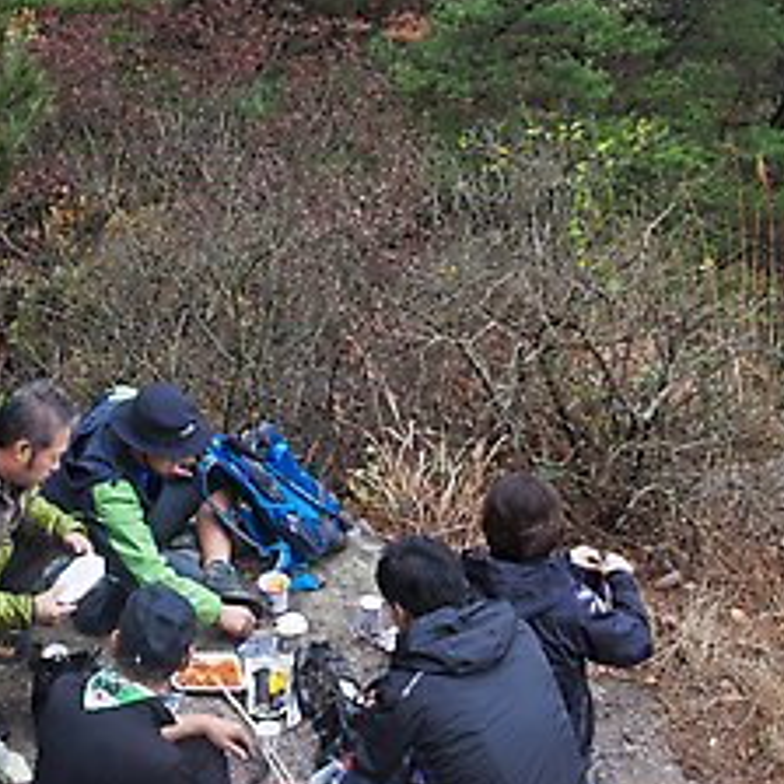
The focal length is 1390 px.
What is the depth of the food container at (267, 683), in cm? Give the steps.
Endpoints: (266, 635), (276, 720)
Physical span: about 27.0 cm
Span in pixels = sqrt((276 - 266)^2 + (720 - 635)^2) = 86 px
Depth = focal length * physical span / span in pixels = 1390 * 27.0 / 86 = 436.4 cm
